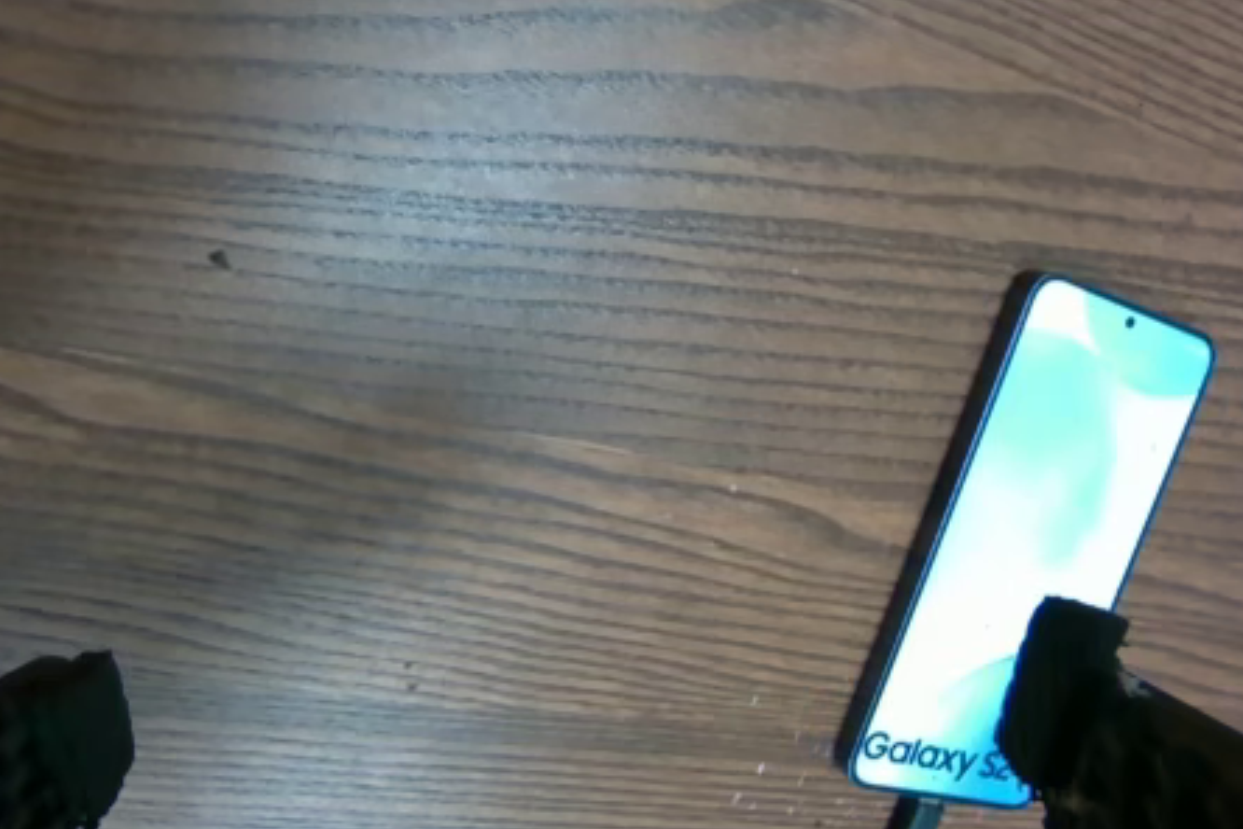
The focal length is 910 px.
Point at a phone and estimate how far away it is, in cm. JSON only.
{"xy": [1090, 379], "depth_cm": 25.7}
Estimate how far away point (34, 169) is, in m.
0.18
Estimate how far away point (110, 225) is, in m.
0.18
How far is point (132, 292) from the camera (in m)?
0.19
